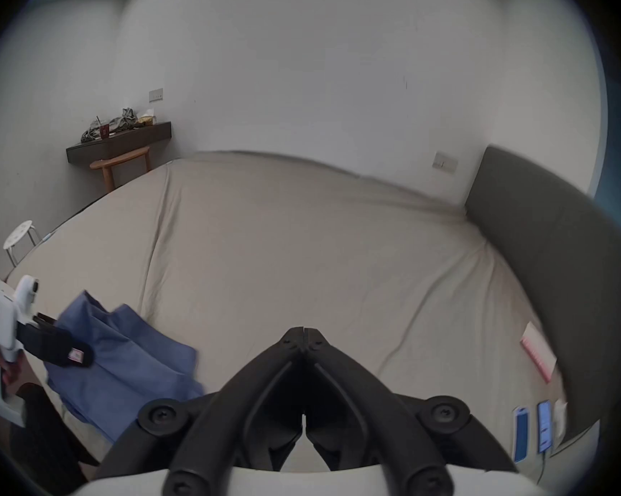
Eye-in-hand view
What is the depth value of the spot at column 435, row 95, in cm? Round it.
84 cm
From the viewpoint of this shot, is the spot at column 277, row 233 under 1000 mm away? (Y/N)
Y
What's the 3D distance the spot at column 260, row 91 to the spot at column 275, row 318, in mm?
1297 mm
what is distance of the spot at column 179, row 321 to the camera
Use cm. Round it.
31 cm
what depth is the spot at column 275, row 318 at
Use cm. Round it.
37 cm
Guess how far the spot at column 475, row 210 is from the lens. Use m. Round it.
1.02 m
